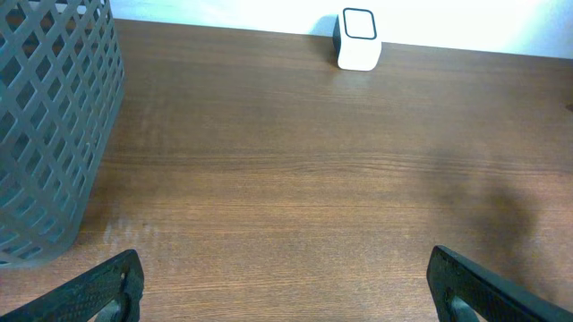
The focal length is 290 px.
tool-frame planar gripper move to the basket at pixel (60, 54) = left: 22 cm; up: 4 cm
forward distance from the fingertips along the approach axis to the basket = 22 cm
